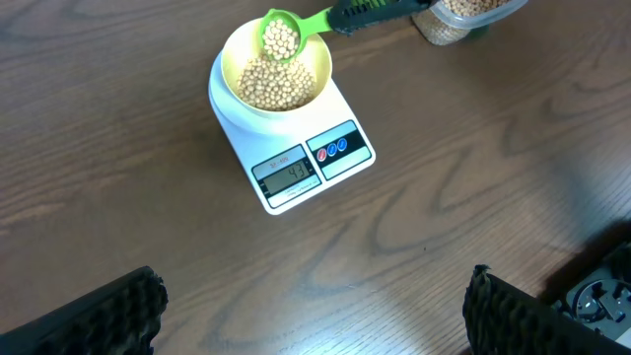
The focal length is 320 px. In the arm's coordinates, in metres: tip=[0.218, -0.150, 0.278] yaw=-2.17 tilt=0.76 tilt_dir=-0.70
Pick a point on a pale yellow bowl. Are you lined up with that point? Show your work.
Pale yellow bowl: at (242, 48)
Going straight down, the gripper lands at: (290, 280)
Gap right in the picture ≈ -0.067 m
Gap up in the picture ≈ 0.251 m
Picture right, in the arm's axes = (cos(yaw), sin(yaw)) = (cos(-2.17), sin(-2.17)) = (-0.564, -0.826)
Picture up, in the arm's axes = (-sin(yaw), cos(yaw)) = (0.826, -0.564)
Move = gap right × picture right + gap up × picture up = -0.067 × (-0.564, -0.826) + 0.251 × (0.826, -0.564) = (0.245, -0.086) m
Target = tip + move = (0.218, -0.150) + (0.245, -0.086) = (0.463, -0.236) m
Distance to move = √(0.245² + (-0.086)²) = 0.260 m
Lined up (within 0.02 m)? 0.260 ≥ 0.02, so no
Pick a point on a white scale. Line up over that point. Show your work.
White scale: at (301, 153)
Going straight down, the gripper lands at: (290, 280)
Gap right in the picture ≈ 0.007 m
Gap up in the picture ≈ 0.146 m
Picture right, in the arm's axes = (cos(yaw), sin(yaw)) = (cos(-2.17), sin(-2.17)) = (-0.564, -0.826)
Picture up, in the arm's axes = (-sin(yaw), cos(yaw)) = (0.826, -0.564)
Move = gap right × picture right + gap up × picture up = 0.007 × (-0.564, -0.826) + 0.146 × (0.826, -0.564) = (0.117, -0.088) m
Target = tip + move = (0.218, -0.150) + (0.117, -0.088) = (0.335, -0.238) m
Distance to move = √(0.117² + (-0.088)²) = 0.146 m
Already lined up (within 0.02 m)? 0.146 ≥ 0.02, so no
